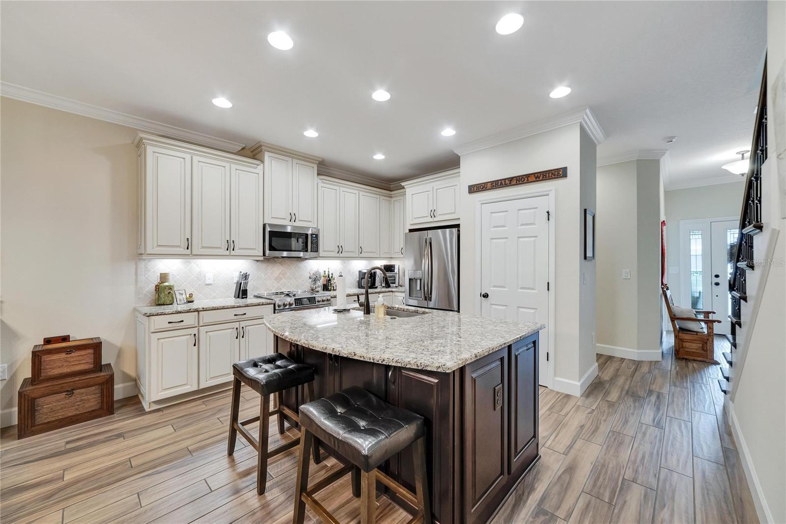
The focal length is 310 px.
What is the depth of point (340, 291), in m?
2.55
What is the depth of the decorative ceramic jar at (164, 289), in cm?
322.3
